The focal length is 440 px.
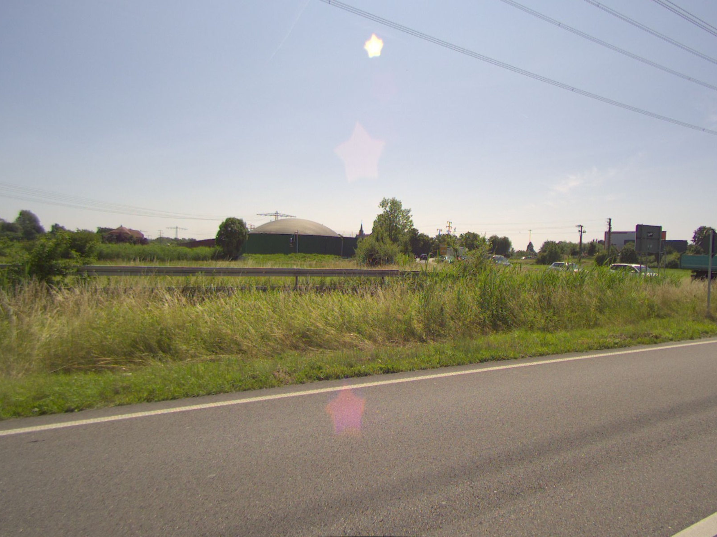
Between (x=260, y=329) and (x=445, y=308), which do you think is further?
(x=445, y=308)

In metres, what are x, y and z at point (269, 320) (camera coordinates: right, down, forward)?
(-1.62, 0.93, 8.15)

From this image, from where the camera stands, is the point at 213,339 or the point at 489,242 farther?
the point at 489,242

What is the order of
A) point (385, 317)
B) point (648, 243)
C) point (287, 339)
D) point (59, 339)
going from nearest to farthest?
1. point (59, 339)
2. point (287, 339)
3. point (385, 317)
4. point (648, 243)

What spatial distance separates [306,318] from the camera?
27.9 feet

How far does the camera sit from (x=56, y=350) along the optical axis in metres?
6.35

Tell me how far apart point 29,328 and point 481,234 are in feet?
70.2

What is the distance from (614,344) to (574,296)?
4.45m

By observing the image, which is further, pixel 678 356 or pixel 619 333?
pixel 619 333

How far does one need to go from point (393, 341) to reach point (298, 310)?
2.05 meters

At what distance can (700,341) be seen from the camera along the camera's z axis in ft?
31.3

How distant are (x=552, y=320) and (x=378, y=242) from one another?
138 ft

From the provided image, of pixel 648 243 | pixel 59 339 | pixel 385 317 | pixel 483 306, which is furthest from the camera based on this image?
pixel 648 243

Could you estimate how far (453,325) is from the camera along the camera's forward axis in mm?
10331

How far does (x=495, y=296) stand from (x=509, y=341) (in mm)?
3225

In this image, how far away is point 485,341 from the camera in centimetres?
799

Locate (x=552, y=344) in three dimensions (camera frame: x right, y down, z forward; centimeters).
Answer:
(372, 141, 834)

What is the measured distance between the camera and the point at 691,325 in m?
11.3

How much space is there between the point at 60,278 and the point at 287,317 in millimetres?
9107

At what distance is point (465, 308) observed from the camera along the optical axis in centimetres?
1019

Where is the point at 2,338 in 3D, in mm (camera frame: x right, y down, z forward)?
(-5025, 956, 6375)

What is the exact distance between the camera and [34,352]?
6.37 metres

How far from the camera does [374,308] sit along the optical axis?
32.5ft
